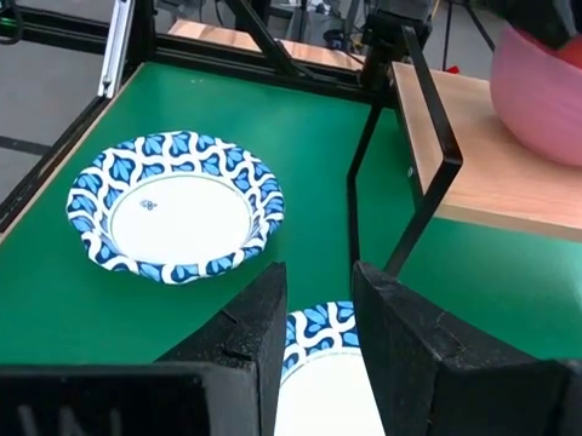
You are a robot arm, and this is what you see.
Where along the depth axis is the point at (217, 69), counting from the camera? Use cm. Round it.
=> Roughly 59 cm.
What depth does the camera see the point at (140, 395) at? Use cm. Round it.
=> Roughly 3 cm.
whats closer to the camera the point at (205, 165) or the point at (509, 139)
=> The point at (509, 139).
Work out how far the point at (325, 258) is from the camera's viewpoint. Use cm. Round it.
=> Roughly 38 cm.
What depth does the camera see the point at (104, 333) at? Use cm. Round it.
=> Roughly 30 cm.
